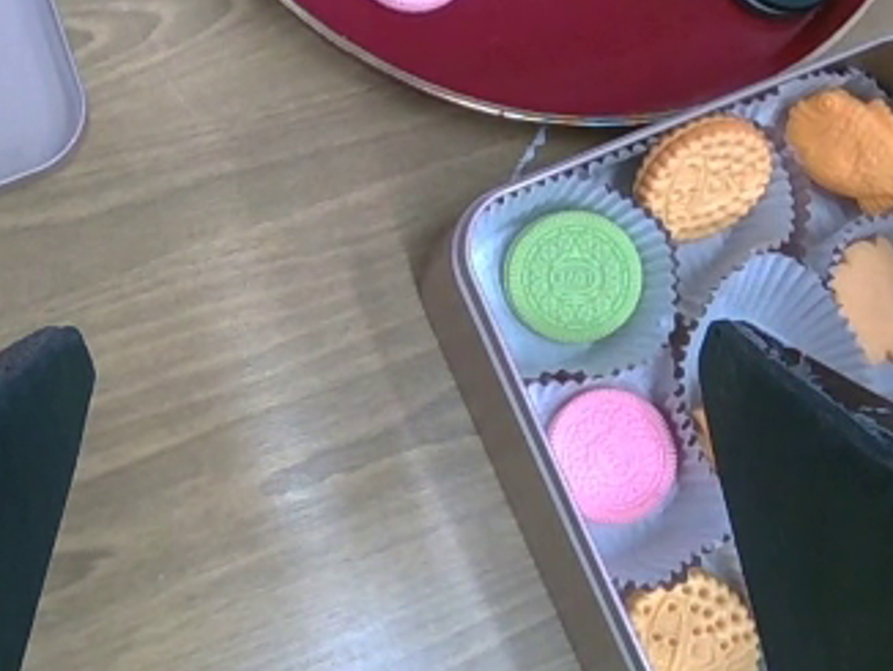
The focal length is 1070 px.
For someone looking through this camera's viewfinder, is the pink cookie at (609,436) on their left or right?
right
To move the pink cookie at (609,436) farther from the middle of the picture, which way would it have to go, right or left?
right
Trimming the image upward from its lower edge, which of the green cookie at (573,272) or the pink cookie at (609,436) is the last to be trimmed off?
the green cookie
